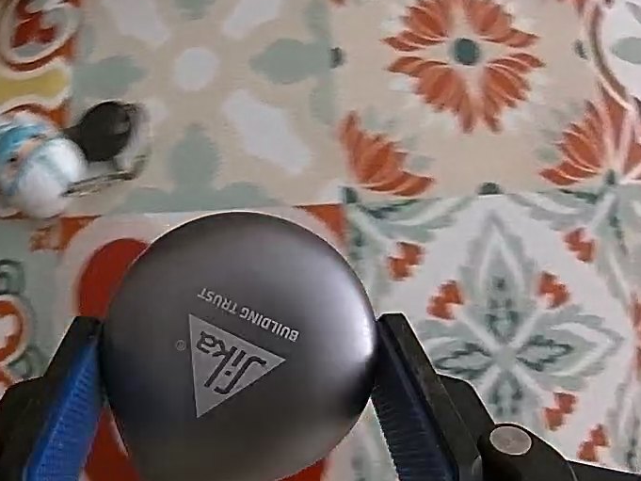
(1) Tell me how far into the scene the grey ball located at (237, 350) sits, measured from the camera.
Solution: I'd say 100 millimeters.
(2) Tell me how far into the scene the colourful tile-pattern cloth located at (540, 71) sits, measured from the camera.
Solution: I'd say 175 millimeters.
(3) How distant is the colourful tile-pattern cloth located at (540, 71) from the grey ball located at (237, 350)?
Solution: Roughly 144 millimeters in a straight line.
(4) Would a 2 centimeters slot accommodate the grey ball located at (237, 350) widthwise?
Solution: nope
